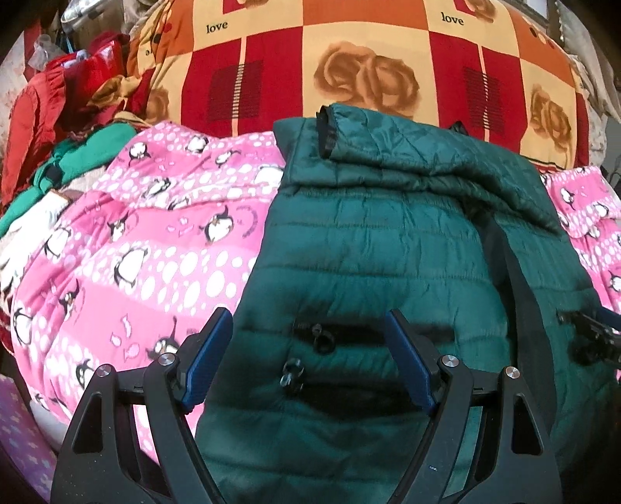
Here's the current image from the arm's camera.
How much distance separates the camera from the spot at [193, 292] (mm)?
Around 186 millimetres.
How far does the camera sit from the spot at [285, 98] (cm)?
Roughly 38.5 centimetres from the viewpoint.
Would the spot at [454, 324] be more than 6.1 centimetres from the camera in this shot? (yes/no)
yes
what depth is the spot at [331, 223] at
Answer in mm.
I'd estimate 204 millimetres.
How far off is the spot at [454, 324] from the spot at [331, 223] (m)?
Estimated: 0.129 metres.
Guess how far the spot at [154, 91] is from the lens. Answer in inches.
It's 15.1 inches away.
